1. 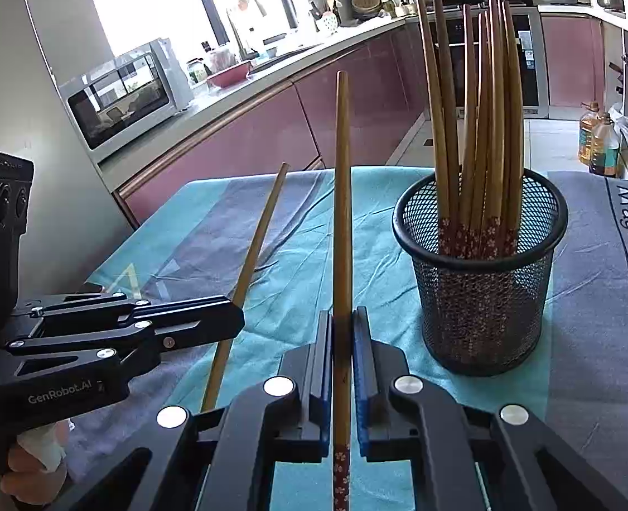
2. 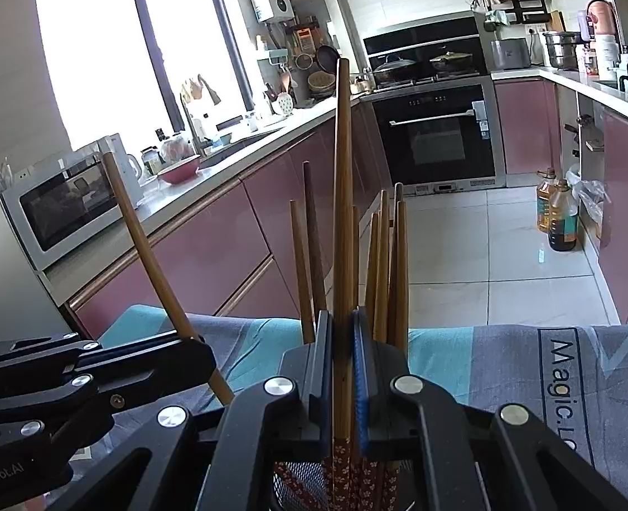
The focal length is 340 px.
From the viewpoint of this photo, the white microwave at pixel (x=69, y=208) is 29.5 in away.
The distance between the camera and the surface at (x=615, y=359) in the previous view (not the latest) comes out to 5.4 in.
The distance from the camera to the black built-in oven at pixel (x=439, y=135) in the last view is 79.8 in.
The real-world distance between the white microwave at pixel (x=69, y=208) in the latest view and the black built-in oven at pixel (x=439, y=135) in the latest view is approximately 81.4 in.
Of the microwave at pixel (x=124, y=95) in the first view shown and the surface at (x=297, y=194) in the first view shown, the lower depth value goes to the surface at (x=297, y=194) in the first view shown.
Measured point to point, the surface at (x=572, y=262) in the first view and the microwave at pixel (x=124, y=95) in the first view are 39.4 in apart.
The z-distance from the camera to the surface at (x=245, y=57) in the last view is 79.7 in.
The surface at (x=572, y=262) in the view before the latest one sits 7.8 in from the camera.
